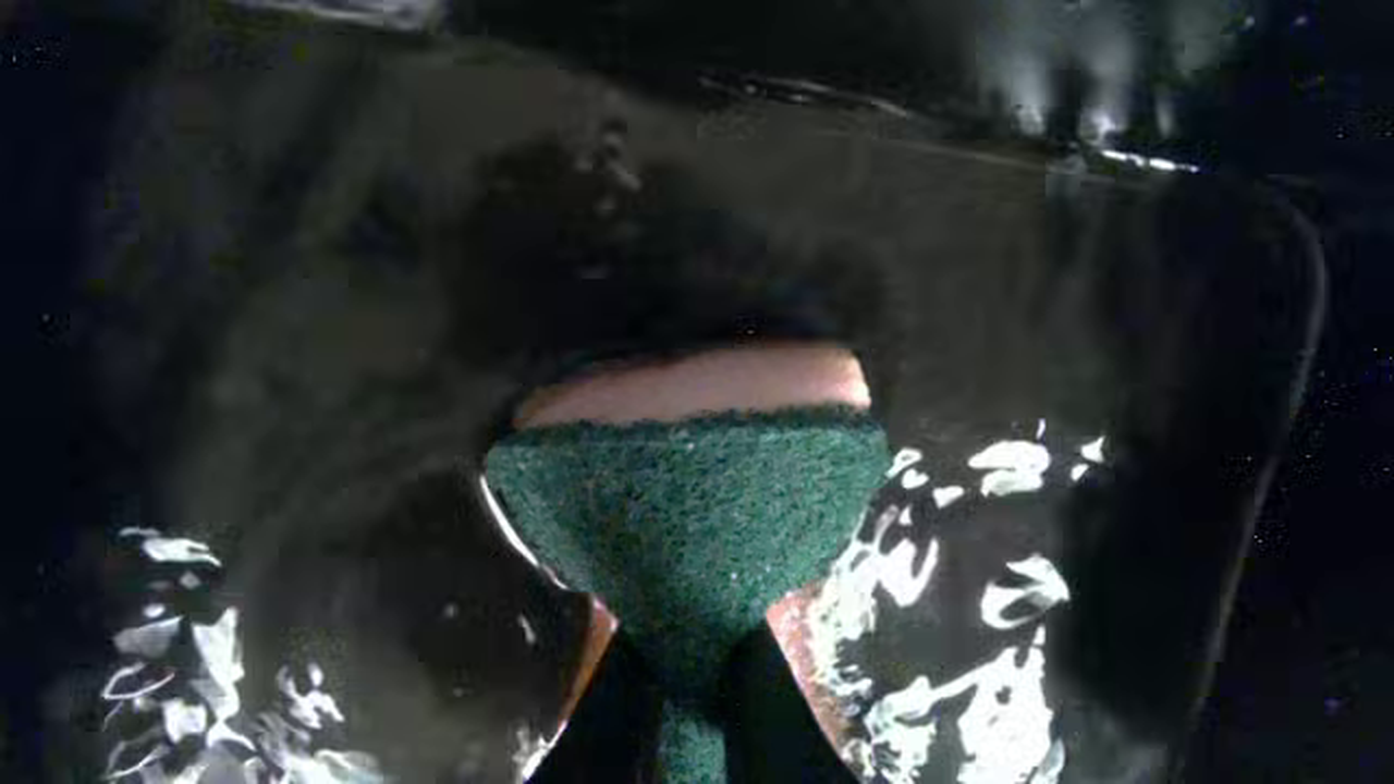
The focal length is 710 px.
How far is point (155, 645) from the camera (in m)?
0.095
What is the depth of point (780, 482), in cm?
8.2
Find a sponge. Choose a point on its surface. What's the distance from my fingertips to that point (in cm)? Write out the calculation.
Where the fingertips would meet: at (693, 644), depth: about 9.5 cm
Sponge: at (687, 491), depth: about 8.1 cm
Forward = object depth - fingertip depth = 8.1 - 9.5 = -1.4 cm
Right of the fingertips: about -0.1 cm
Down from the fingertips: about -2.3 cm
Straight-line distance = sqrt(forward^2 + right^2 + down^2) = sqrt((-1.4)^2 + (-0.1)^2 + (-2.3)^2) = 2.7 cm
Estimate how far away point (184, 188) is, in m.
0.086
